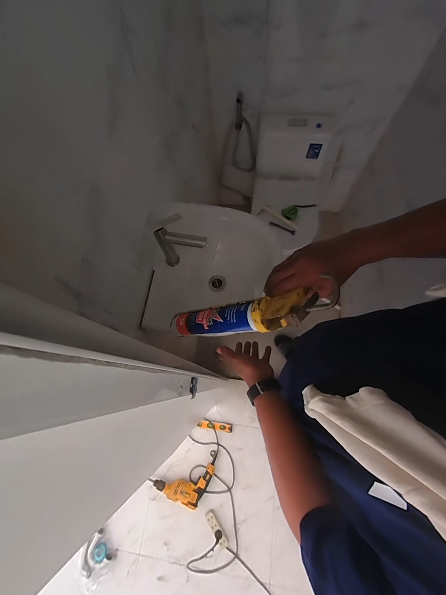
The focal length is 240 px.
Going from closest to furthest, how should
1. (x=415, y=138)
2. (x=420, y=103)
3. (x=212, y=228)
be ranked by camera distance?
1. (x=212, y=228)
2. (x=420, y=103)
3. (x=415, y=138)

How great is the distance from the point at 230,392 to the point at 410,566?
1274 mm

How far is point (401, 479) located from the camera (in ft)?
0.563

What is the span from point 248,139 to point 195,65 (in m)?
0.459

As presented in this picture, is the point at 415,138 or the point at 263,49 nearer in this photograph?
the point at 263,49

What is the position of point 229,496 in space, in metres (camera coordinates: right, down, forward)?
(0.033, 1.031, 1.250)

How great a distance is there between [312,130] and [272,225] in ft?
1.572

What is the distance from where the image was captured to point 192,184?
127.9 cm

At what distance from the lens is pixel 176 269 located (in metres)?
0.767

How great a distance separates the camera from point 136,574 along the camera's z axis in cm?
120.6

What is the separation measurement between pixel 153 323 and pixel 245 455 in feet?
3.467

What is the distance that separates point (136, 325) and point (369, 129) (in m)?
1.418

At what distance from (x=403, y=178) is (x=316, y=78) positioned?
0.735m

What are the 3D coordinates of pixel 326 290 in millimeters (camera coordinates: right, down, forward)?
(160, -12, 375)

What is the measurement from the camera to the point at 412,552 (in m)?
0.174

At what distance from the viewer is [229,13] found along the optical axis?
3.205ft

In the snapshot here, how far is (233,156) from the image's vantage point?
5.068 feet

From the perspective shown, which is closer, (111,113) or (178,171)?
(111,113)

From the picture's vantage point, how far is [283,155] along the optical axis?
127.3 centimetres

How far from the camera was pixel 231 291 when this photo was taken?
0.861 metres

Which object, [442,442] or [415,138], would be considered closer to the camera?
[442,442]

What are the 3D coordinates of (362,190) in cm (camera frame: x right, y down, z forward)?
(87.2, -66.9, 150.8)

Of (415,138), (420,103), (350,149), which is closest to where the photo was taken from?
(420,103)
